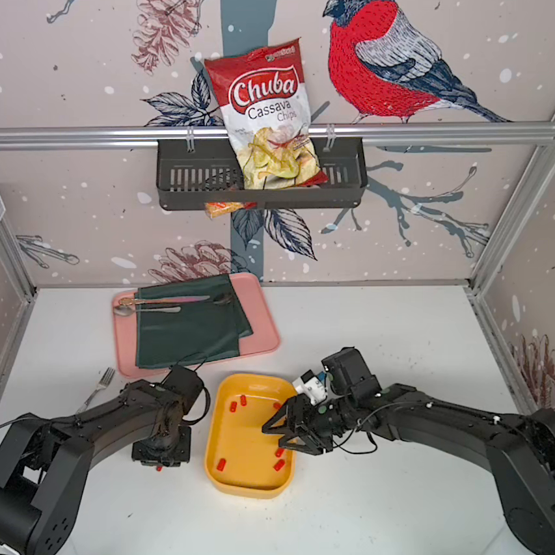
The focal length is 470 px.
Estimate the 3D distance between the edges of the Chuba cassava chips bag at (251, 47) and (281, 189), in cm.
24.9
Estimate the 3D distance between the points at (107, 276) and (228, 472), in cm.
63.0
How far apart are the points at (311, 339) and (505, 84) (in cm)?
63.2
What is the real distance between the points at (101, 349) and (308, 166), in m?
0.609
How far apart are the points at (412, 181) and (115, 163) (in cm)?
67.4
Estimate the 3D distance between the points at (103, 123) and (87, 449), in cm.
70.3
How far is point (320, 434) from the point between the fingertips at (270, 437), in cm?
10.8
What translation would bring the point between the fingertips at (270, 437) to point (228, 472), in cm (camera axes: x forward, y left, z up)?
3.8, 7.8, -7.7
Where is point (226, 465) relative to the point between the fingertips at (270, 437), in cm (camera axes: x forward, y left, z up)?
5.0, 8.2, -6.7
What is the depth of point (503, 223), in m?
1.132
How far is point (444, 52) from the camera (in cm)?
86.6
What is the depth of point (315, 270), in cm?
125.6
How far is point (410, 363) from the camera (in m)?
1.074
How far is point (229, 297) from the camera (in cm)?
118.6
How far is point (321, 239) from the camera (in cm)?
120.2
